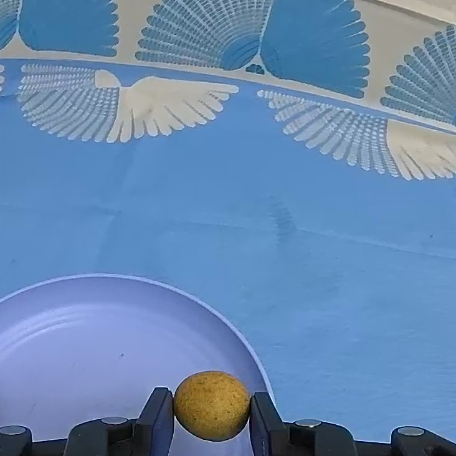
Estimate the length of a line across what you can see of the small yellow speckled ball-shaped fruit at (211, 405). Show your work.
True size: about 2.2 cm
Endpoints: (209, 440), (214, 371)
Size in pixels = sqrt((214 - 209)^2 + (440 - 371)^2) = 69 px
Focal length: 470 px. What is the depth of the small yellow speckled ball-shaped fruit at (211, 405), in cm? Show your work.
Depth = focal length * true size / size in pixels = 470 * 2.2 / 69 = 15.0 cm
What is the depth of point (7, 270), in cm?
33.2
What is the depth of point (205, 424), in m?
0.136
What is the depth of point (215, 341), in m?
0.275
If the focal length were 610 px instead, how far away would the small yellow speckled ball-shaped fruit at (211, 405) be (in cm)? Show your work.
Depth = focal length * true size / size in pixels = 610 * 2.2 / 69 = 19.4 cm
